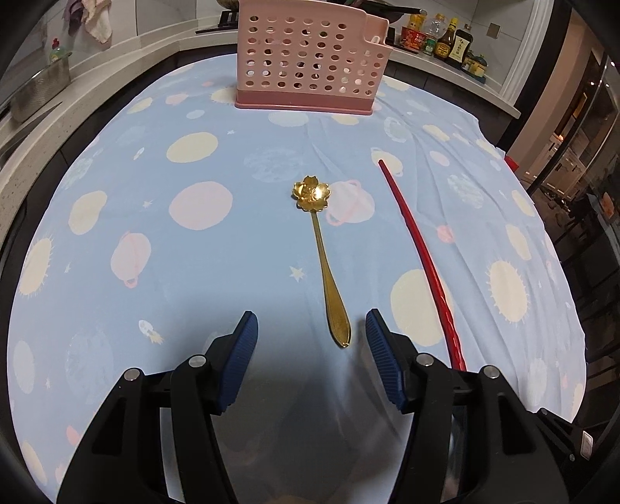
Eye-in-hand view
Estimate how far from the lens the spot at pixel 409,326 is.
13.3 cm.
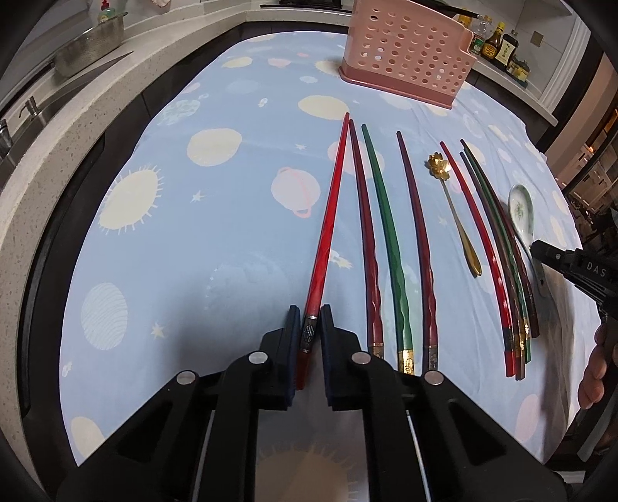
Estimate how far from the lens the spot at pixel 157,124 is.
18.8 cm.
